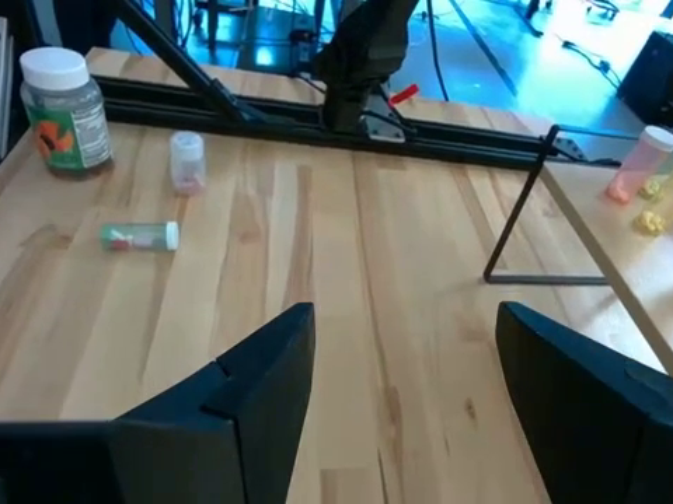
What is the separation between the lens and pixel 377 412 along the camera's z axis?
1.180 feet

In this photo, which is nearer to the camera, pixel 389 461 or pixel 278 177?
pixel 389 461

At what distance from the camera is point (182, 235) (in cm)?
45.8

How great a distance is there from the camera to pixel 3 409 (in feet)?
1.061

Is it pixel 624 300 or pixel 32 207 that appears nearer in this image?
pixel 624 300

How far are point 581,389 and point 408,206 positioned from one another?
0.487 metres

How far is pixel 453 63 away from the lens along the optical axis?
2.979 m

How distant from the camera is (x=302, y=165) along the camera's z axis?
57.0 centimetres

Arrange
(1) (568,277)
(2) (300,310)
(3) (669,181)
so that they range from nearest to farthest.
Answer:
(2) (300,310) → (3) (669,181) → (1) (568,277)

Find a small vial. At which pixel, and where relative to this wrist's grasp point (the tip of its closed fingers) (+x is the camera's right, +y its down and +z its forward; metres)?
(187,158), offset (-0.168, -0.111, 0.360)

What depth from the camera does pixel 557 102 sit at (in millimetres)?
2825

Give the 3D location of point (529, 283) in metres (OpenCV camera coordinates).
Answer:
(0.214, 0.035, 0.487)

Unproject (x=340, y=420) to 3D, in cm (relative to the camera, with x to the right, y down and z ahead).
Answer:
(0.3, 12.9, 35.1)

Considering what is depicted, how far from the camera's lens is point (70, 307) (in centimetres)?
38.5

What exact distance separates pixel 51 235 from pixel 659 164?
52.3 cm

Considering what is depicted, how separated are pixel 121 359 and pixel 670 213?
441 mm

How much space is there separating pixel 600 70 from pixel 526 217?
358.1cm

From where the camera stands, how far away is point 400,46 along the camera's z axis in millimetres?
513
